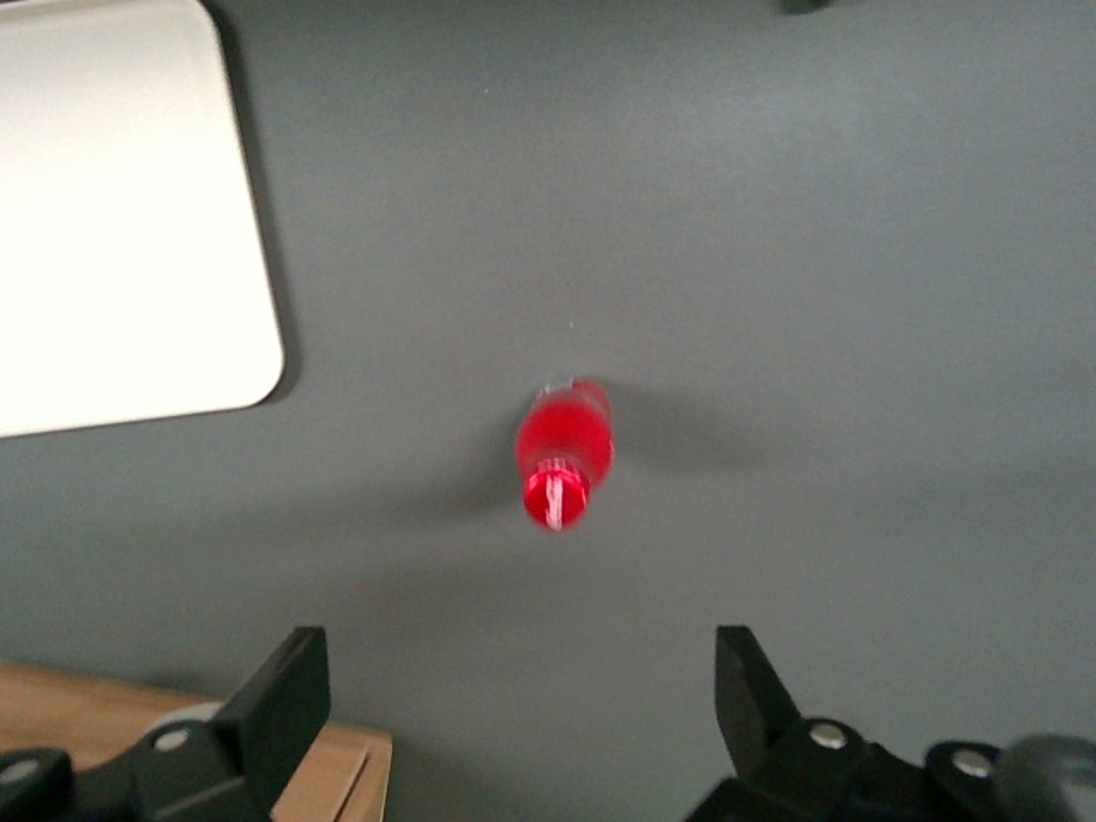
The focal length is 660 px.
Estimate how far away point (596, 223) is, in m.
0.414
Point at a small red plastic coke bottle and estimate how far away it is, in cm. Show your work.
Location: (565, 435)
Edge pixels: (516, 454), (612, 454)
Size in the image = 612 - 516 = 96 px
Real size ≈ 4.7 cm
Depth = focal length · real size / size in the image = 660 · 4.7 / 96 = 32.3 cm
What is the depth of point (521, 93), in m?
0.399
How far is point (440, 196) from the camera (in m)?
0.413
